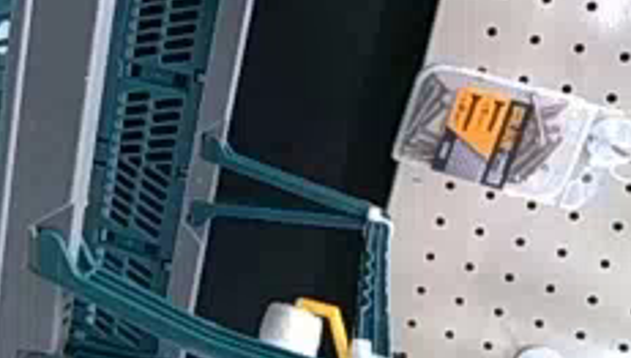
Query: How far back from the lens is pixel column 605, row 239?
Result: Around 18.2 inches.
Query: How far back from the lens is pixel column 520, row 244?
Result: Around 18.6 inches.
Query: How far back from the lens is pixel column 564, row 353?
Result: Around 19.2 inches.
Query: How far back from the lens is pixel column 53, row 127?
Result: Around 7.0 inches.
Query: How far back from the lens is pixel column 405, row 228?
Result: Around 18.8 inches.
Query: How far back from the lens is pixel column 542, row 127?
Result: Around 14.3 inches.
